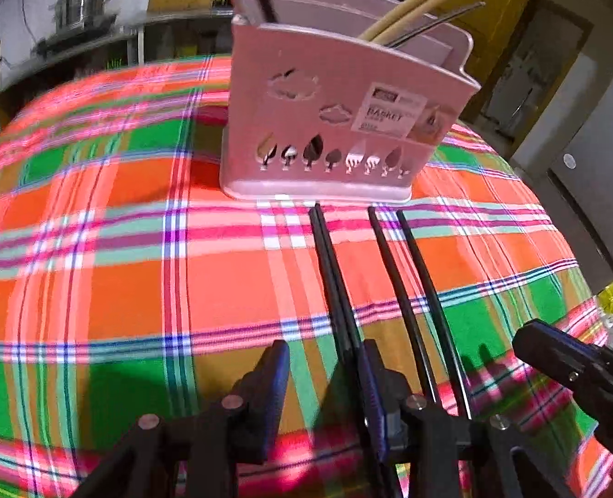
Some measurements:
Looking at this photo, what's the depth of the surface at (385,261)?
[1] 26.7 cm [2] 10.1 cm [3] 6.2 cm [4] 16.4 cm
4
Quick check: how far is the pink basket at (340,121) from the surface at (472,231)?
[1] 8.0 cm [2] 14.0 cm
2
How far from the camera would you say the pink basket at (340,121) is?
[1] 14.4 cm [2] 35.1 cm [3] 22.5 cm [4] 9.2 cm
1
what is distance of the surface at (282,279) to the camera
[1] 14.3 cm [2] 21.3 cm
1
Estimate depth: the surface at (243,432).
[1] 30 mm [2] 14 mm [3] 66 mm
3
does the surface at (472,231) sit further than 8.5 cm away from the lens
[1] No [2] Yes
2
